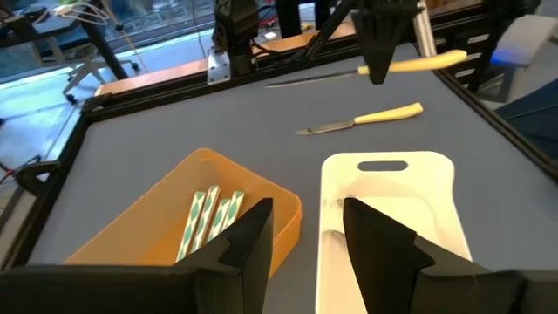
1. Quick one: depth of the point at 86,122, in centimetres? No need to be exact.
61 cm
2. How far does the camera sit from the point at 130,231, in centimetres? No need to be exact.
35 cm
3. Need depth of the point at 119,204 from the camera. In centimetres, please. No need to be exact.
45 cm
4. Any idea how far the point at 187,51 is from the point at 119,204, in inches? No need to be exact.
103 in
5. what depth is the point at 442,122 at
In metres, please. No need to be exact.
0.45 m
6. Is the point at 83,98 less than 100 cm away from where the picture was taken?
No
